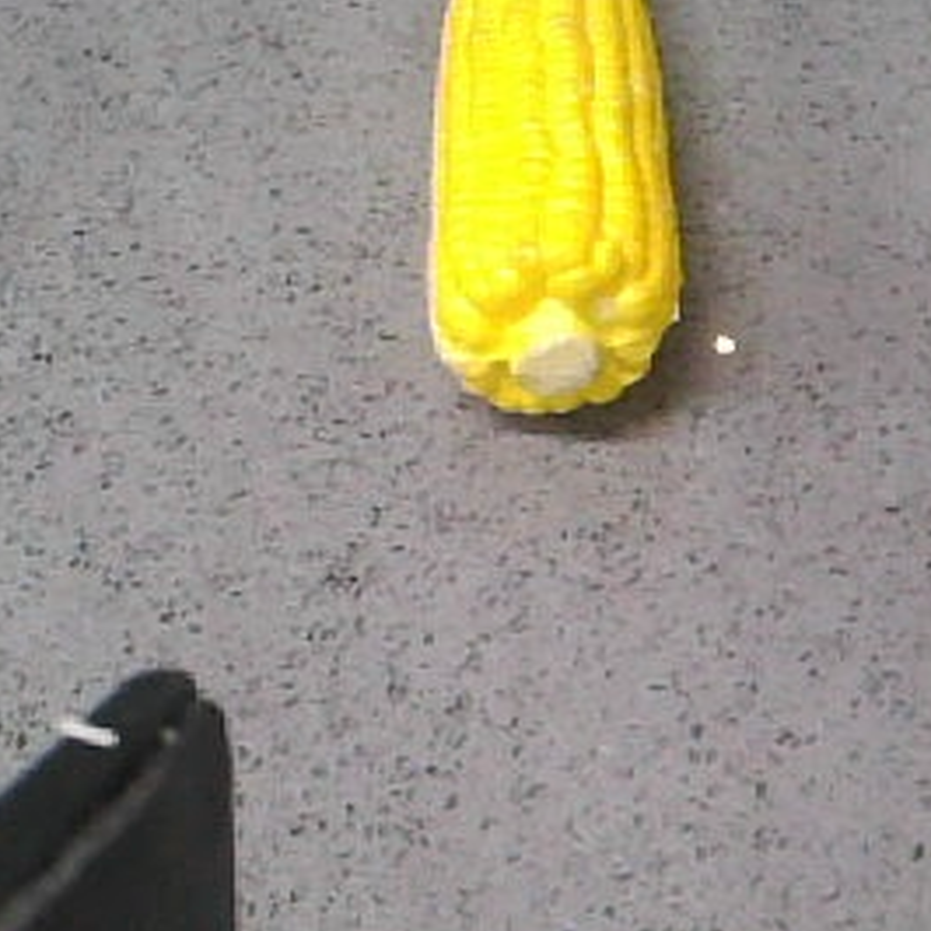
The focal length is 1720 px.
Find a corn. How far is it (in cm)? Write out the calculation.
Position in the image: (551, 159)
Edges: (435, 126), (663, 126)
Apparent size = 663 − 435 = 228 px
True size ≈ 4.6 cm
Distance from the camera = focal length × true size / apparent size = 1720 × 4.6 / 228 = 34.7 cm
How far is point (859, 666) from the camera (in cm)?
30.4
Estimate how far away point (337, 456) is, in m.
0.338
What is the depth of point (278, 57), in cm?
42.6
